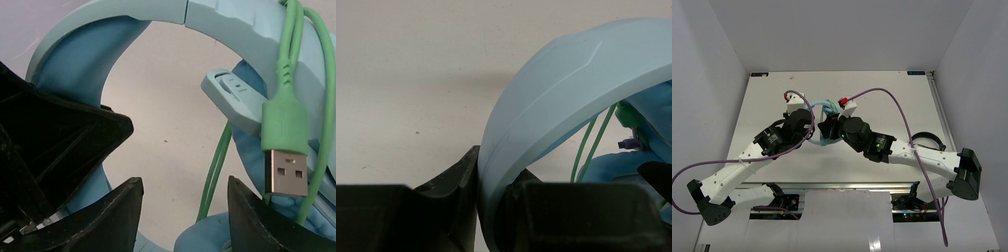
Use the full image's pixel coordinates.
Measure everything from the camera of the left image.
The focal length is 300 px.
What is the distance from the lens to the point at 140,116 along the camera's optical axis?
0.569 m

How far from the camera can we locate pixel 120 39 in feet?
0.470

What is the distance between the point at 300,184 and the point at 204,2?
0.075 metres

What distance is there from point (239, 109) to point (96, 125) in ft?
0.331

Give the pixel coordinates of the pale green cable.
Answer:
(329, 78)

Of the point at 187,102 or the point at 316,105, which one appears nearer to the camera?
the point at 316,105

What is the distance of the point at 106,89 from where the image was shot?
65.2 cm

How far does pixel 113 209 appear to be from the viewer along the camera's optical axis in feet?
0.338

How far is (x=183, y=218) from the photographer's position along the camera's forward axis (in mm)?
430

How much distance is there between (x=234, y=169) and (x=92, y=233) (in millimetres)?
364

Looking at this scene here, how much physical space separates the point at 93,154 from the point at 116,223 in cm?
8.9

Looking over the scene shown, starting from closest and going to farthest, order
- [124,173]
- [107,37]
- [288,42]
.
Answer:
[288,42] → [107,37] → [124,173]

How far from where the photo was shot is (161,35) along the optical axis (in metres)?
0.646

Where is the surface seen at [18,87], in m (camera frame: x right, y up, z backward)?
(-0.065, 0.016, -0.139)

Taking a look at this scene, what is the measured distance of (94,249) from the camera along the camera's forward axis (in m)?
0.085

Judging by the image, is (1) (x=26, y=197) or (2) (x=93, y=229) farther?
(1) (x=26, y=197)

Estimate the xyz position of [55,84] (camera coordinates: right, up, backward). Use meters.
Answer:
(-0.056, 0.020, -0.161)

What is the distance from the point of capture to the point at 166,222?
17.37 inches
